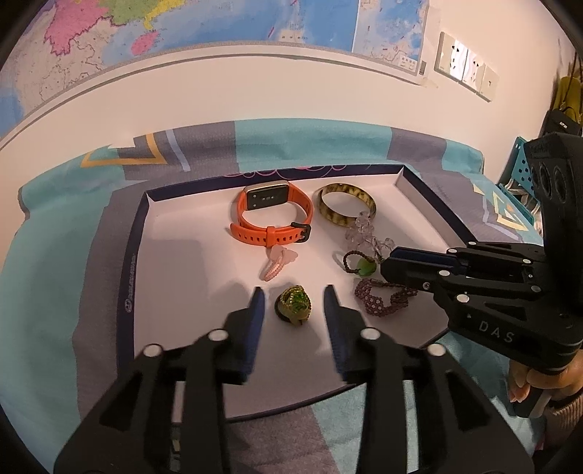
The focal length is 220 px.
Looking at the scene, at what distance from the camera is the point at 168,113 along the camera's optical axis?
230 millimetres

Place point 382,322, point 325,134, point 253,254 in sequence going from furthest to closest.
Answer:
1. point 325,134
2. point 253,254
3. point 382,322

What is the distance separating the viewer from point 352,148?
0.322 meters

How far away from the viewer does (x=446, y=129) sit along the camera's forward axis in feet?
1.188

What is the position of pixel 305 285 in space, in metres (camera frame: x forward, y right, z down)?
(0.158, 0.009, 0.036)

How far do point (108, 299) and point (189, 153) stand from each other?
0.209 meters

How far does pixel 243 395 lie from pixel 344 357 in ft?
0.242

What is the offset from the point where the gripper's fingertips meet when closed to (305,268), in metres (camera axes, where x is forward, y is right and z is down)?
(0.038, 0.010, -0.010)

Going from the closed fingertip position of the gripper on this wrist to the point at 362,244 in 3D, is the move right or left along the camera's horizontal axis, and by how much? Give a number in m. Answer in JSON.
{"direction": "right", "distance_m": 0.057}

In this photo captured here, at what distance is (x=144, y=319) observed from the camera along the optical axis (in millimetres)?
119

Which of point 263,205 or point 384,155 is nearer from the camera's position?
point 263,205

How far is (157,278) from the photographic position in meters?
0.146

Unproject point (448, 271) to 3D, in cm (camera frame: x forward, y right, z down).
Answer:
(11.6, 9.8, 2.2)

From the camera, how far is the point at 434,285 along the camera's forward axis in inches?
4.46

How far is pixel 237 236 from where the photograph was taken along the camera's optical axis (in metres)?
0.176

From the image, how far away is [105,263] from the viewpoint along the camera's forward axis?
0.479ft

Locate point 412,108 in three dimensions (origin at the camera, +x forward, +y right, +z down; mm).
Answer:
(315, 216, -230)

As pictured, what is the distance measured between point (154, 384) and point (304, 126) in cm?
31.7

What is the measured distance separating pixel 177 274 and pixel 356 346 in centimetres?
13.6

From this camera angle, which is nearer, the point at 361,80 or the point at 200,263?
the point at 200,263

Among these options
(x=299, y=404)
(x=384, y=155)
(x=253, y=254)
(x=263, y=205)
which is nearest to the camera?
(x=299, y=404)

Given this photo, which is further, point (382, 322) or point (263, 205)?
point (263, 205)

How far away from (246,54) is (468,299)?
32.0 cm

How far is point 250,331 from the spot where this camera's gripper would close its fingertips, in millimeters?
50

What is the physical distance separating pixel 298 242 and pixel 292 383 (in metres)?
0.109

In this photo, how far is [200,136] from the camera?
0.252m

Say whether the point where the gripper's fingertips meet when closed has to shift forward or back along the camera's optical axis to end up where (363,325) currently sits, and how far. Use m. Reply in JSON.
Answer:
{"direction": "back", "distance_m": 0.045}
